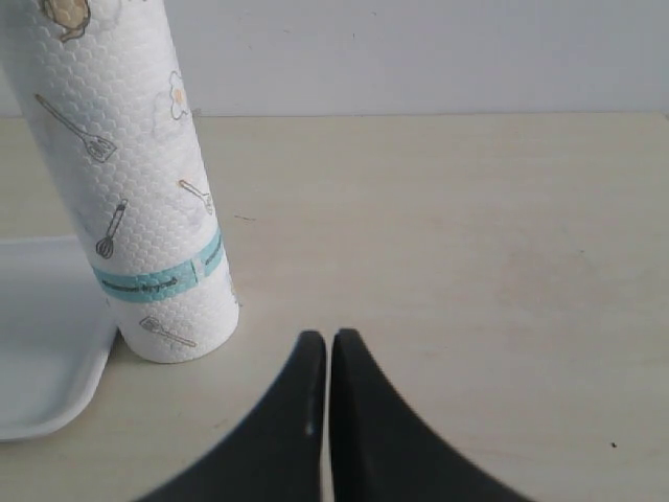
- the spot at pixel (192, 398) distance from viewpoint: 32.2 centimeters.
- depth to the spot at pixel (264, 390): 32.4 centimeters.
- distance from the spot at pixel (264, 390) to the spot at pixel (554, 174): 37.3 centimeters.
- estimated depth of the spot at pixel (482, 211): 47.8 centimeters.
